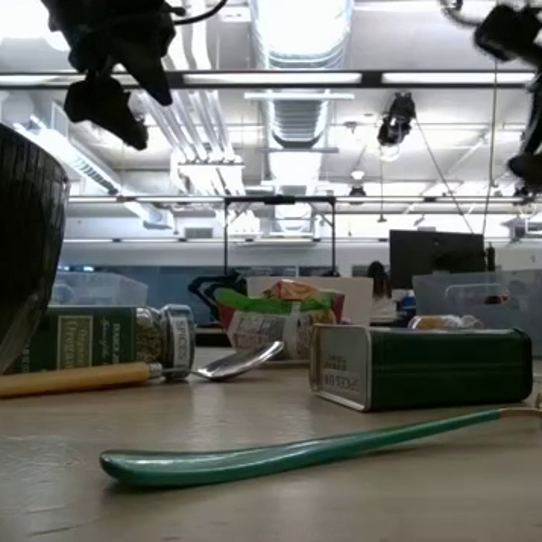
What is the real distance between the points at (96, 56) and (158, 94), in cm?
8.7
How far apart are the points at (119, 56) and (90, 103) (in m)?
0.096
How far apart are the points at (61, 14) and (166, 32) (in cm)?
10.1
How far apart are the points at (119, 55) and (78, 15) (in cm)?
7.2
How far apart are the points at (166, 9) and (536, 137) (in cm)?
38.2
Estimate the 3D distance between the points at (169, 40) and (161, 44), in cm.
1.0
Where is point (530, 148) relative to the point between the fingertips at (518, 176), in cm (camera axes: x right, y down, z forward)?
0.0, -2.0, -2.1
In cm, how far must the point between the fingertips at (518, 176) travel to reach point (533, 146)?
3.1
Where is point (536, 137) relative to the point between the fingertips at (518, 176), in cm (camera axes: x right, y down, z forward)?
0.2, -2.7, -2.7
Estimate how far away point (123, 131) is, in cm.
51.6
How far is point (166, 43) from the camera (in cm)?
53.2
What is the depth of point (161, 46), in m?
0.535
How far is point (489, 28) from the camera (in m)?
0.377
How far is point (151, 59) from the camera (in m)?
0.448
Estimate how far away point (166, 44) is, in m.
0.535
